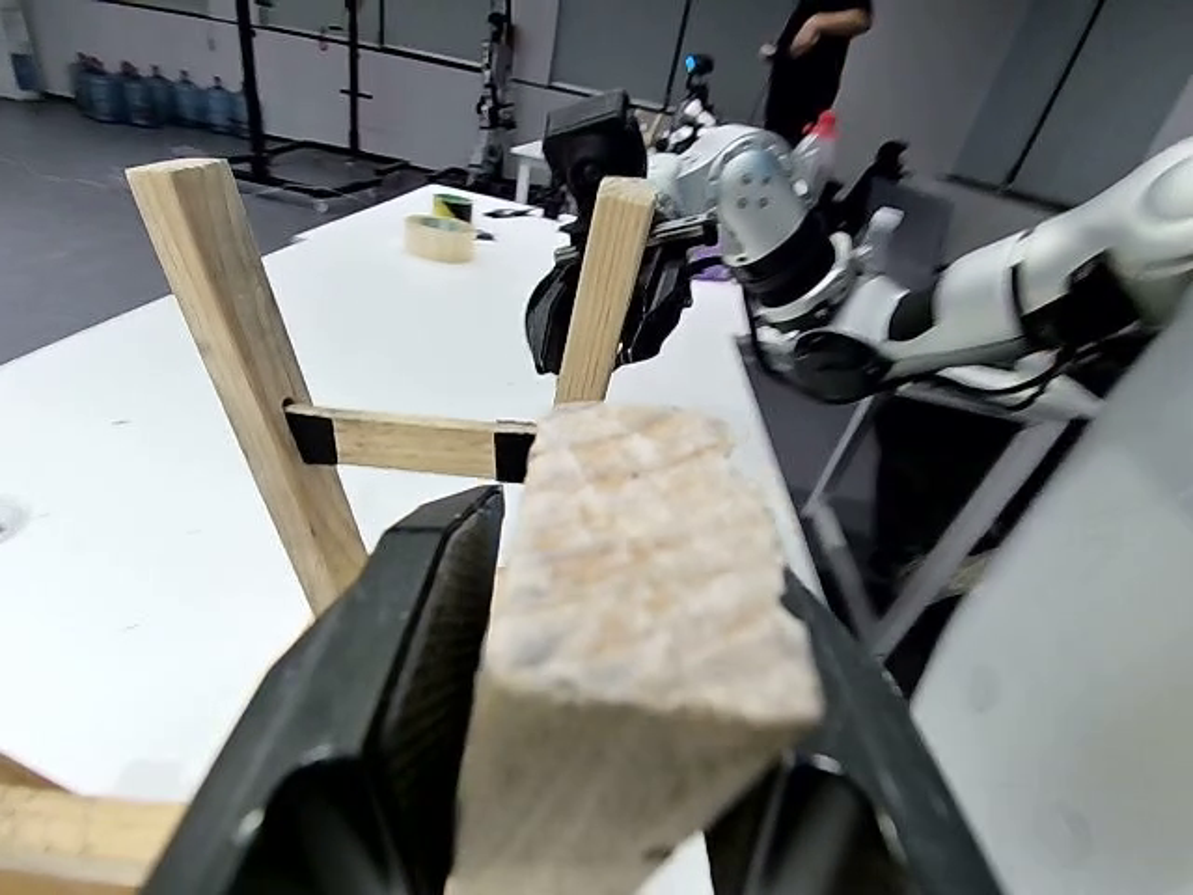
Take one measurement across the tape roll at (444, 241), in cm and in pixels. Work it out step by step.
Physical size ~ 11.2 cm
Edges: (405, 234), (475, 244)
Size in the image = sqrt((475 - 405)**2 + (244 - 234)**2) = 71 px
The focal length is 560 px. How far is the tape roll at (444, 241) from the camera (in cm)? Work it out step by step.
Depth = focal length * physical size / size in the image = 560 * 11.2 / 71 = 88.3 cm
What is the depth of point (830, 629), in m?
0.064
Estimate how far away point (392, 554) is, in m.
0.069
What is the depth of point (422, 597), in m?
0.063
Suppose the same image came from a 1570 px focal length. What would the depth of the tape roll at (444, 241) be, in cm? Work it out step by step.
Depth = focal length * physical size / size in the image = 1570 * 11.2 / 71 = 247.7 cm
